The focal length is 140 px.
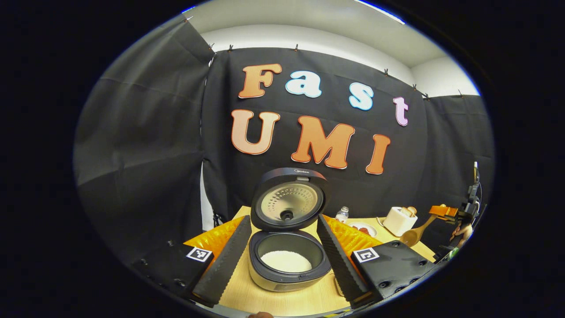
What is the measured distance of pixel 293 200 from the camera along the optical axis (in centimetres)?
38.9

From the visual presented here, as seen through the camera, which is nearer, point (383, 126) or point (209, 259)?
point (209, 259)

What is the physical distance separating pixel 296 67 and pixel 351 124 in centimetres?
58.2

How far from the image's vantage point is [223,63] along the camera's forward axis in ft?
2.587

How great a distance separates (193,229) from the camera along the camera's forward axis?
0.862 m

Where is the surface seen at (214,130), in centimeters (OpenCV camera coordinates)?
(-47.7, -25.0, 90.5)

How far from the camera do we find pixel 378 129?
0.796 metres

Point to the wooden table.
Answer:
[265,300]

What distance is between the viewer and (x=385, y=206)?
0.872m

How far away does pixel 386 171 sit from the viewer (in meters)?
0.833

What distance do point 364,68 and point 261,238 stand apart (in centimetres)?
137.1

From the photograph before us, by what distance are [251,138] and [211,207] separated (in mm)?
745

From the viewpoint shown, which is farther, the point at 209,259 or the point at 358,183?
the point at 358,183

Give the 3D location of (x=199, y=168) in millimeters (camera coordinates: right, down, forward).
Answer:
(-602, 59, 906)

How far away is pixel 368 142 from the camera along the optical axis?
81.5 cm

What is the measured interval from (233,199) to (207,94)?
3.106ft

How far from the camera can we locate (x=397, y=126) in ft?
2.554
